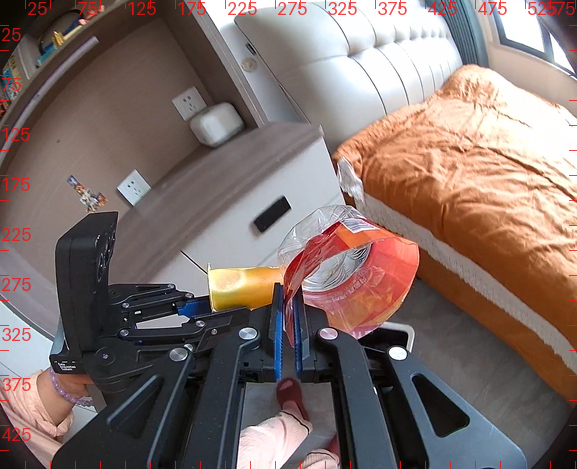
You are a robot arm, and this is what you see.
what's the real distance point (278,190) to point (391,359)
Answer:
They're about 35.3 cm apart.
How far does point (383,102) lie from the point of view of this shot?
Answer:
I'd say 65.1 cm.
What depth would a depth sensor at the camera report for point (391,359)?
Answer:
I'd estimate 6.1 cm.
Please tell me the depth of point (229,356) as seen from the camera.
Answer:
6.6 cm or so.
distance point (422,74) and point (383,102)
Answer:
Best guess: 42.4 cm.
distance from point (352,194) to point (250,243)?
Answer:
The distance is about 40.4 cm.
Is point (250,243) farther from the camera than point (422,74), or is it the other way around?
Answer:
It would be point (422,74).
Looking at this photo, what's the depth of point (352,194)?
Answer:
The camera is 67.0 cm from point (352,194).
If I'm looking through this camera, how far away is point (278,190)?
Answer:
I'd say 38.8 cm.
